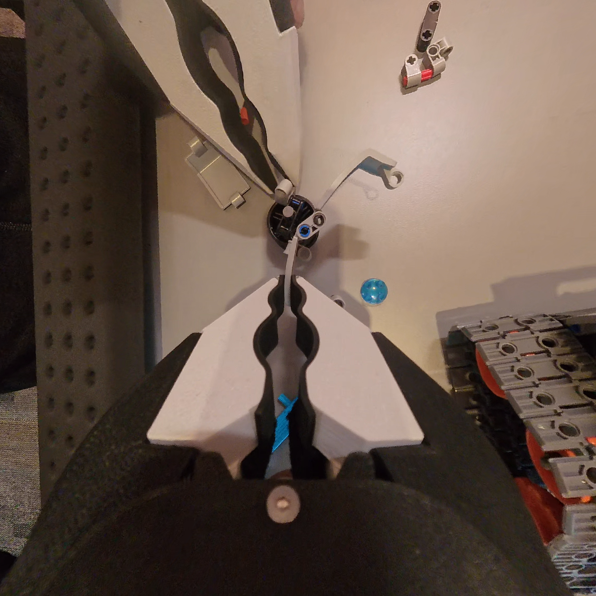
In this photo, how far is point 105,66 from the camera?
0.186 metres

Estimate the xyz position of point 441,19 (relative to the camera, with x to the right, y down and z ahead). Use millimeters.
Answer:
(86, -168, 184)

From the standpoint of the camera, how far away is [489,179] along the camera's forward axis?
0.177 metres

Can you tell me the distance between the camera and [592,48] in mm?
173

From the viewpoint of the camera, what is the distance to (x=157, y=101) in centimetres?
20.4

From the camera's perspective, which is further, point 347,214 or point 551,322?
point 347,214

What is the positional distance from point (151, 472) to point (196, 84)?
0.482ft

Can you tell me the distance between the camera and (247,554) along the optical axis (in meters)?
0.042

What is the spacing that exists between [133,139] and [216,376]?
18.5 centimetres

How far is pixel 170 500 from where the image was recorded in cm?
4.8

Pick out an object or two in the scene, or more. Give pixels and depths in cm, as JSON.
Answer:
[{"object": "curved grey panel", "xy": [290, 259], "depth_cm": 13.8}]

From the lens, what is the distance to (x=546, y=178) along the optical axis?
174 mm

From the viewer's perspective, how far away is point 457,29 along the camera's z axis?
18.2 centimetres

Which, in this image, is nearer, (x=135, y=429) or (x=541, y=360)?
(x=135, y=429)

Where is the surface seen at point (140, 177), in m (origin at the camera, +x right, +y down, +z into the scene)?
(-0.102, -0.076, 0.181)

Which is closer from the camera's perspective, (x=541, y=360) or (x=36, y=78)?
(x=541, y=360)

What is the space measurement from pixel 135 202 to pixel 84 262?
2.07 inches

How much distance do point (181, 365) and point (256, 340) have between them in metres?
0.023
